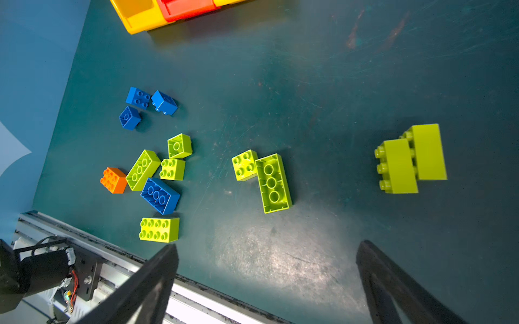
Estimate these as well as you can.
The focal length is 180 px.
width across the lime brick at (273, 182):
3.6cm
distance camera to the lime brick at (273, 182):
23.2cm
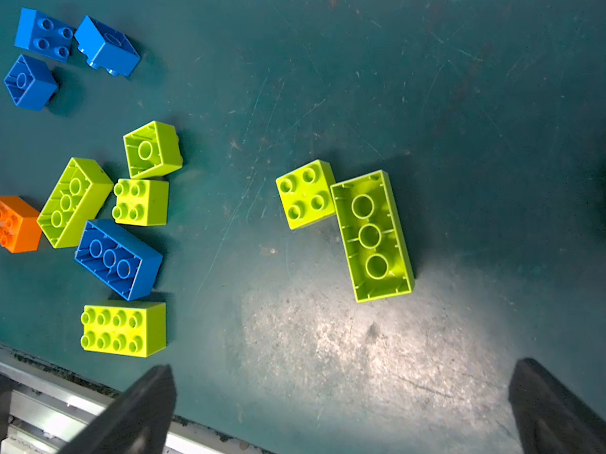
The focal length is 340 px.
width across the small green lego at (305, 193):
3.1cm
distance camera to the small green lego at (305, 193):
20.7cm
